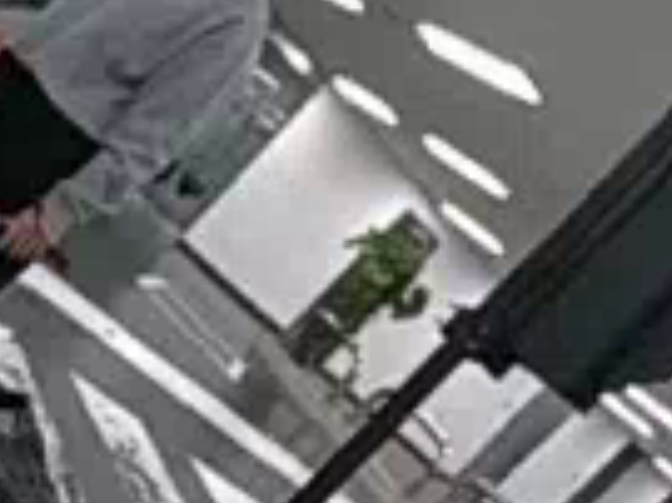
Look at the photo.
How far are point (316,351) and point (181,97) from each other (meters)? Leave out the unit. 6.29
In terms of distance from the camera, does point (126,27) exceed point (311,395)? Reply YES or NO. NO
What's the 3D distance point (126,27) to point (505,236) (meters)? Leave out the unit. 6.05
how far away is point (505,236) from the camera in this shot
Report lengths in meters. Leave out the unit. 7.92
How far away does point (316,351) sit from the point where this was shot (meters)? Leave out the unit. 8.32
What's the camera depth reading for point (286,136) (meters)? Leave out the unit. 8.26
